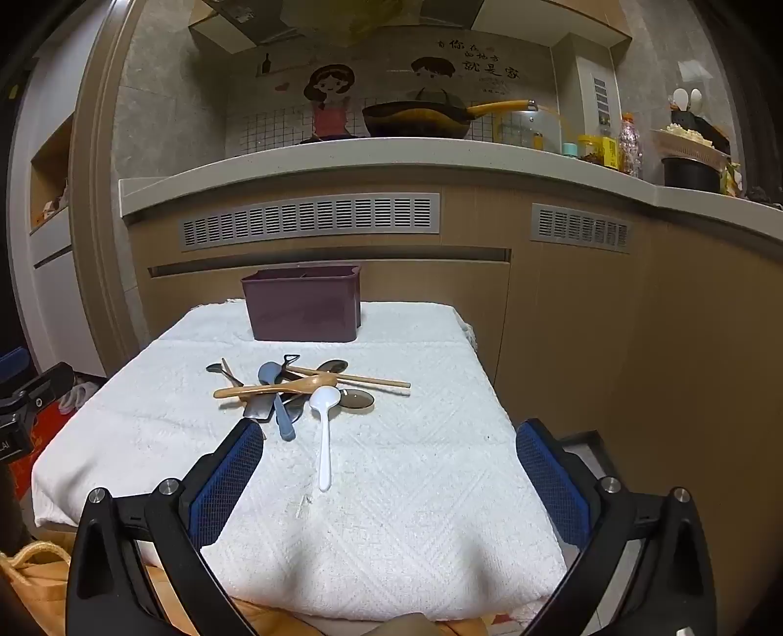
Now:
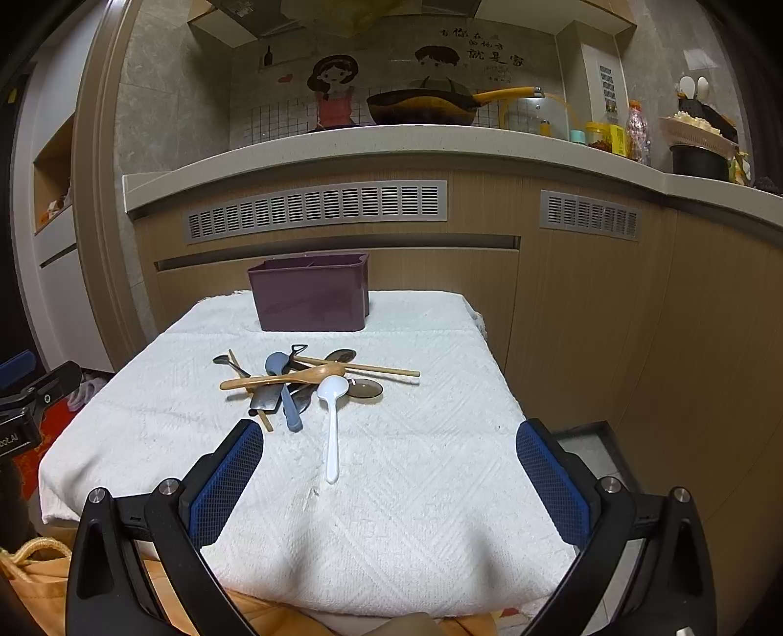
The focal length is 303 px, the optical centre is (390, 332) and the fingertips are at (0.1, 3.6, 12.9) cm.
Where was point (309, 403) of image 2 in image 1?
[302, 412]
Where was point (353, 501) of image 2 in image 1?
[345, 509]
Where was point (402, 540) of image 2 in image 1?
[393, 547]
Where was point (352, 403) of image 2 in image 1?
[344, 413]
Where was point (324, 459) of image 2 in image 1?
[316, 467]
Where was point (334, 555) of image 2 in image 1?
[327, 561]
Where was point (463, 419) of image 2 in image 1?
[453, 429]
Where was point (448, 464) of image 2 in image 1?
[438, 473]
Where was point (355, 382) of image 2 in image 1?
[347, 392]
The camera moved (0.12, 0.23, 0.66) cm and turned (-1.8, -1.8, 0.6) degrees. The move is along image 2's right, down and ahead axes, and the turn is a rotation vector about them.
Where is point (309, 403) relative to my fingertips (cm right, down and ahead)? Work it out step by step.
Match in image 1: (302, 412)
Lens distortion: small
With the camera's turn undone = (302, 412) rotated by (1.8, 1.8, -0.6) degrees = (314, 402)
Disparity in x = 314 − 309 = 5 px, too small to triangulate
Estimated depth ≈ 30.9 cm
Right of the camera ≈ -8.6 cm
Down from the camera ≈ 7.6 cm
From the fingertips = (right, down, depth) − fingertips = (-8.6, 7.6, 30.9) − (0.1, 3.6, 12.9) = (-8.7, 4.0, 18.0) cm
Between the fingers? no
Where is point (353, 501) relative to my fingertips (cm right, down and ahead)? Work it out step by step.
Match in image 1: (345, 509)
Lens distortion: too large to triangulate
Estimated depth ≈ 20.2 cm
Right of the camera ≈ -2.8 cm
Down from the camera ≈ 12.8 cm
From the fingertips = (right, down, depth) − fingertips = (-2.8, 12.8, 20.2) − (0.1, 3.6, 12.9) = (-2.9, 9.2, 7.3) cm
Between the fingers? no
